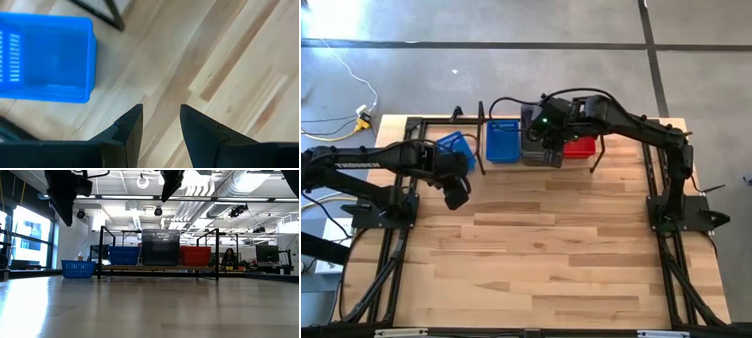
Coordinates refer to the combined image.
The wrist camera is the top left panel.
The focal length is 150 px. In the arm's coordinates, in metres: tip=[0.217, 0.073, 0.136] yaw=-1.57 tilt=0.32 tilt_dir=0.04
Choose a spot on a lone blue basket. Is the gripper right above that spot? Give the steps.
Lone blue basket: at (46, 59)
Going straight down, the gripper lands at: (157, 93)
Gap right in the image: about -0.190 m
Gap up in the image: about 0.060 m
Image right, in the arm's axes = (cos(yaw), sin(yaw)) = (cos(-1.57), sin(-1.57)) = (0.001, -1.000)
Image up, in the arm's axes = (-sin(yaw), cos(yaw)) = (1.000, 0.001)
Move = gap right * image right + gap up * image up = -0.190 * (0.001, -1.000) + 0.060 * (1.000, 0.001) = (0.060, 0.190) m
Target = tip + move = (0.217, 0.073) + (0.060, 0.190) = (0.277, 0.263) m
Length of the move = sqrt(0.060^2 + 0.190^2) = 0.199 m
Lined up (within 0.02 m)? 0.199 >= 0.02, so no
